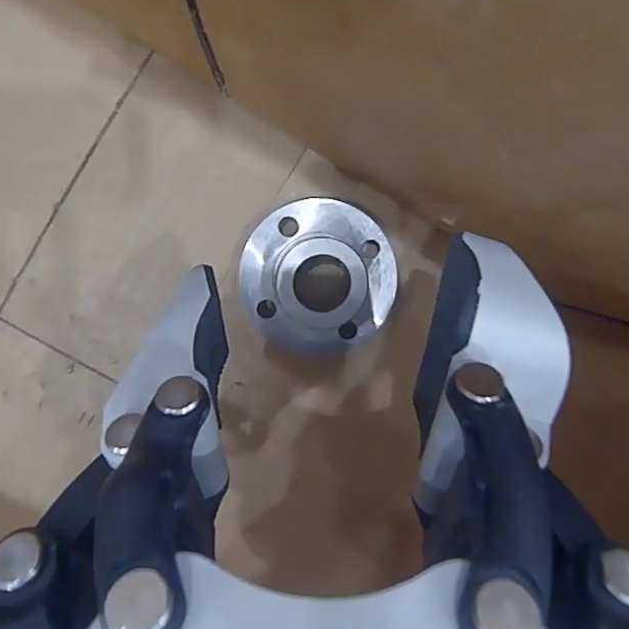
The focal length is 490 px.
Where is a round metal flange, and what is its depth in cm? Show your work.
Pixel: (316, 288)
Edge pixels: (240, 282), (396, 268)
Span in the image = sqrt((396 - 240)^2 + (282 - 268)^2) = 157 px
Physical span ≈ 5.4 cm
Depth = focal length * physical span / span in the image = 490 * 5.4 / 157 = 16.9 cm
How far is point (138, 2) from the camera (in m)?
0.123
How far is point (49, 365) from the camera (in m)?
0.175
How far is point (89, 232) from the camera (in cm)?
17.2
